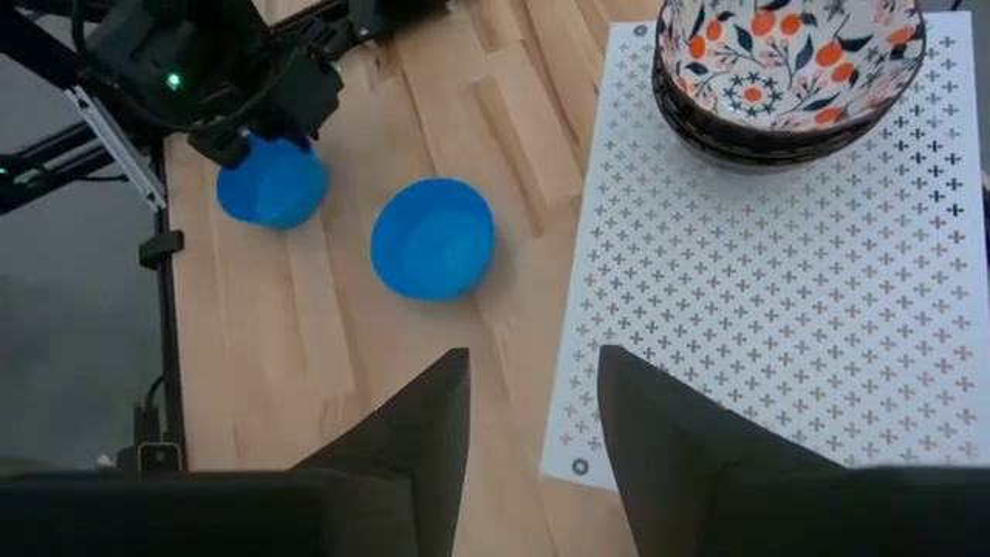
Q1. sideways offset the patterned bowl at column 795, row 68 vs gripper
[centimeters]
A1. I'd say 16.3 cm right.

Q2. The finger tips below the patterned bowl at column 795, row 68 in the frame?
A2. Yes.

